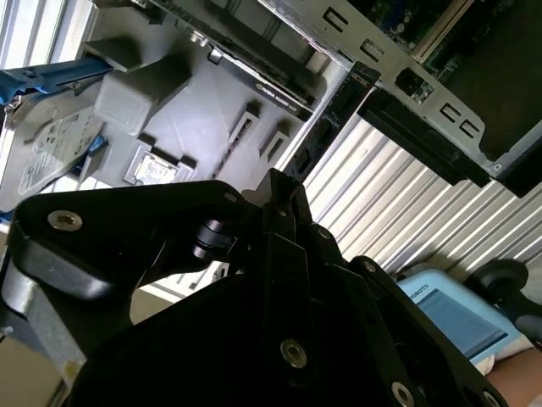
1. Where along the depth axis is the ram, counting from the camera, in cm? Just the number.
13.3
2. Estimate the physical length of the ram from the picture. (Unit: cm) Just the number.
5.4
